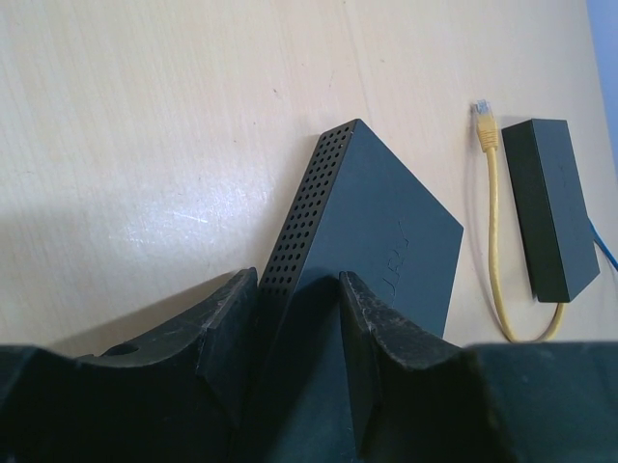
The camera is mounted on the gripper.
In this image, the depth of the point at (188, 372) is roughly 69 millimeters.
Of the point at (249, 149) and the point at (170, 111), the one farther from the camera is the point at (249, 149).
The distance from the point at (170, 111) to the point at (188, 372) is 101 millimeters.
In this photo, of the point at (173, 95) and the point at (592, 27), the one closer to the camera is the point at (173, 95).
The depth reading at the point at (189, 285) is 135 millimeters.
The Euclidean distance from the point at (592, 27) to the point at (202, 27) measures 699 millimeters.
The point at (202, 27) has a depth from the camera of 147 millimeters.
